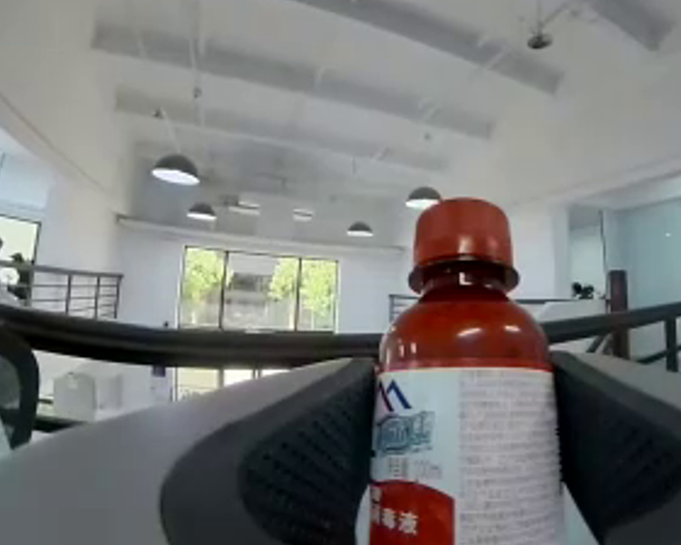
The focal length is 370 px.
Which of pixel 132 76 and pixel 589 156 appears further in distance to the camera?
pixel 132 76

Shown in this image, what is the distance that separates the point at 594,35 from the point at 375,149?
162.64 inches

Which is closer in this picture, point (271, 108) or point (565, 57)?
point (565, 57)

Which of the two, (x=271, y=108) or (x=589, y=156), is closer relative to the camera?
(x=589, y=156)

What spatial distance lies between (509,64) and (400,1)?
1.634 metres

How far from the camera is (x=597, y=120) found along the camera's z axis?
3.534 m

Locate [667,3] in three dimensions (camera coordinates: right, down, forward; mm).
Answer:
(2945, -2485, 1897)

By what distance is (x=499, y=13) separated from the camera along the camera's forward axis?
2.891 m

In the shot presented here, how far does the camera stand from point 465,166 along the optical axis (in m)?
6.235

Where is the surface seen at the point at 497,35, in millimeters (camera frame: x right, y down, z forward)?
(1623, -2638, 3250)

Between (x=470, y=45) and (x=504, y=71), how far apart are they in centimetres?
58.7

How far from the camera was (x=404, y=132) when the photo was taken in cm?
568.2

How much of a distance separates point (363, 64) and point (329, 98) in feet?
2.323

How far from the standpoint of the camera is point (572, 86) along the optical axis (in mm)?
3808

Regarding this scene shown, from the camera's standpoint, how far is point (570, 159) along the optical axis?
157.40 inches

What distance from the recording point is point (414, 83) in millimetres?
4525

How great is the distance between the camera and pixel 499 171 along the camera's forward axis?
17.591ft

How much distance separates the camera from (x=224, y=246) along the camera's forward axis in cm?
777.4

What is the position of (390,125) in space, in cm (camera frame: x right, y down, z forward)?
(70.8, -231.2, 549.0)

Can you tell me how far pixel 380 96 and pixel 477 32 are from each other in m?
1.836

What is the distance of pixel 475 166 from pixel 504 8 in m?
3.379
